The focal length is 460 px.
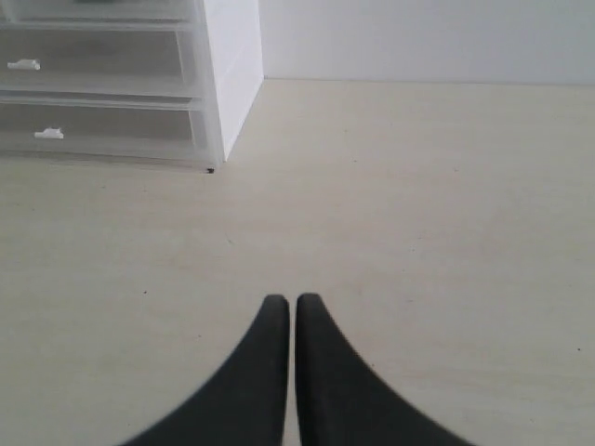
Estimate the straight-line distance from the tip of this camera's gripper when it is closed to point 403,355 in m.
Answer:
0.21

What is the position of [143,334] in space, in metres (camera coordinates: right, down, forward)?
(-0.105, 0.091, 0.320)

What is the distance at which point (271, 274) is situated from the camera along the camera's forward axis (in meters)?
0.36

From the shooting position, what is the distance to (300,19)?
2.041 feet

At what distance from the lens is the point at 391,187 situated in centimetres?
45.4

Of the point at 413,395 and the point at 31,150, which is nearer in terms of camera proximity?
the point at 413,395

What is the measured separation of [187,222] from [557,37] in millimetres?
522

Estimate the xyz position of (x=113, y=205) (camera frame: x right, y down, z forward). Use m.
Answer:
(-0.173, 0.002, 0.439)

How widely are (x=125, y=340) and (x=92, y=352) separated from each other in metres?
0.02

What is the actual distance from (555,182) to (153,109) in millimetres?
402

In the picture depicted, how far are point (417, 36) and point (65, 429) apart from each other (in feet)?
1.90

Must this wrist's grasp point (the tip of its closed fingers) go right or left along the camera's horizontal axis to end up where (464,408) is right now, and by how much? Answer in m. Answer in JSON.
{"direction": "right", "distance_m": 0.100}

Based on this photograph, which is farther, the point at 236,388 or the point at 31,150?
the point at 31,150

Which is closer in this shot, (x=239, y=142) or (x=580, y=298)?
(x=580, y=298)

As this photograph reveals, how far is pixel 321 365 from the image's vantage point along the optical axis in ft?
0.27

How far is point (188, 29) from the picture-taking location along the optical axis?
1.328 feet

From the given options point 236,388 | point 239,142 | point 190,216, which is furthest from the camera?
point 239,142

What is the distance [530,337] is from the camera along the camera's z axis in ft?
1.02

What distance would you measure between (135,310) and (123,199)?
147mm

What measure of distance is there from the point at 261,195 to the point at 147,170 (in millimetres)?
133

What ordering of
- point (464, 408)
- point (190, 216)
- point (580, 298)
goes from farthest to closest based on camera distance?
point (190, 216), point (580, 298), point (464, 408)

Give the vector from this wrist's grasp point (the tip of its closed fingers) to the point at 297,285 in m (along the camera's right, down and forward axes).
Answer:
(0.003, 0.031, 0.232)

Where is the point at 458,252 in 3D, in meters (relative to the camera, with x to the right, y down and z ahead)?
(0.135, 0.040, 0.378)

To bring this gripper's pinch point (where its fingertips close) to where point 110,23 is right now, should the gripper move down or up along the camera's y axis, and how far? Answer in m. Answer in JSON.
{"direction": "up", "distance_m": 0.193}

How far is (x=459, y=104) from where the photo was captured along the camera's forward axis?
1.959 ft

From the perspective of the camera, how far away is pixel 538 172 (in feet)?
1.53

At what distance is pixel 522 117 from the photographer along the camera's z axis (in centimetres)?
56.5
